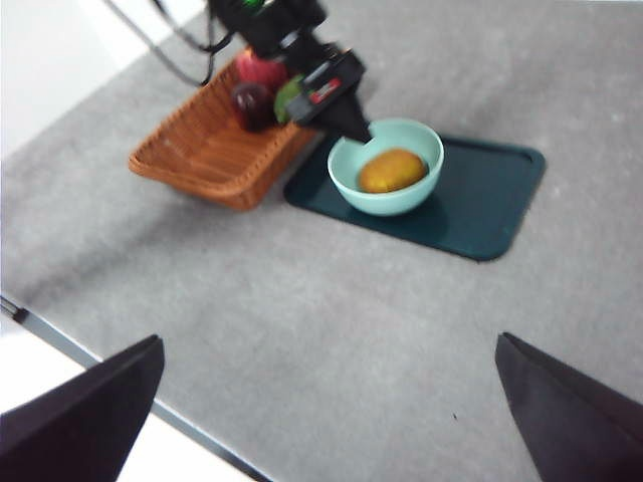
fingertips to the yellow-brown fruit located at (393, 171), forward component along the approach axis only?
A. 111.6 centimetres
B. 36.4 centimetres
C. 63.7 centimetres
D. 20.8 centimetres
B.

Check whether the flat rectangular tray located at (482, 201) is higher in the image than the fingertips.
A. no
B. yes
B.

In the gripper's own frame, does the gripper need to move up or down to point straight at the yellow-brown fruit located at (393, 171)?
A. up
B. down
B.

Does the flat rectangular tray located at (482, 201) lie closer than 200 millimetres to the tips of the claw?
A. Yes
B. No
B.

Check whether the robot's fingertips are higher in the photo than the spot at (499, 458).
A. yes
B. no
A.

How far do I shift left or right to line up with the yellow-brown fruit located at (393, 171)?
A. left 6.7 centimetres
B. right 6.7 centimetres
B.

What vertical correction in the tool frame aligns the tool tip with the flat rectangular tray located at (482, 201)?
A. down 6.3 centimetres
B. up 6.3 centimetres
A.

